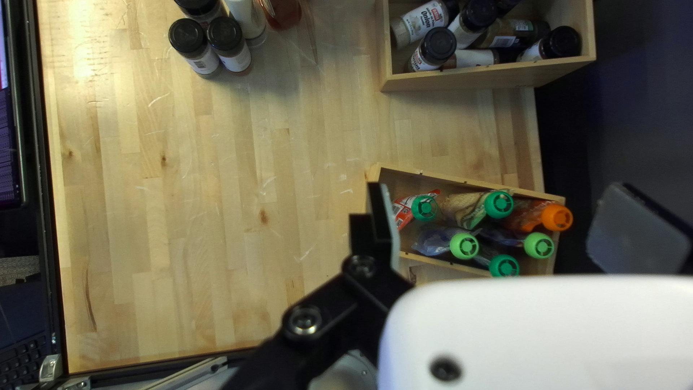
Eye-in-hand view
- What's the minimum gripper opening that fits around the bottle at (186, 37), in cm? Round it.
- 4 centimeters
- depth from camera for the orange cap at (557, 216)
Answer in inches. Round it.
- 18 inches
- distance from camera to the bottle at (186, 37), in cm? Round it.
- 48 centimeters
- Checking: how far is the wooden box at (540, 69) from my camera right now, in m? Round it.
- 0.53 meters
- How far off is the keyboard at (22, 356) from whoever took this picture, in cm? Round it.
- 56 centimeters
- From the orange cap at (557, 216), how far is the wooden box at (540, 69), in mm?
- 216 millimeters
